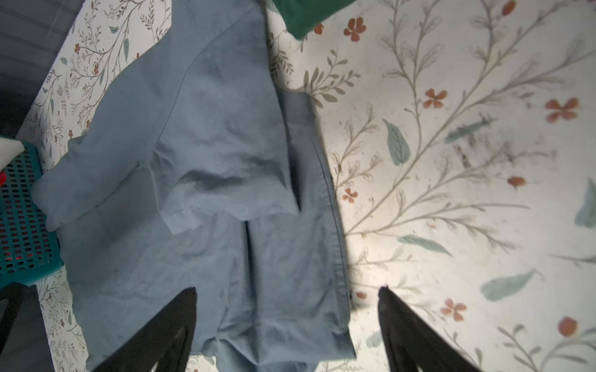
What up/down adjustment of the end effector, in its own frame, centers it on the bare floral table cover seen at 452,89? 76 mm up
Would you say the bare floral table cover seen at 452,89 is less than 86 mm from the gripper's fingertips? no
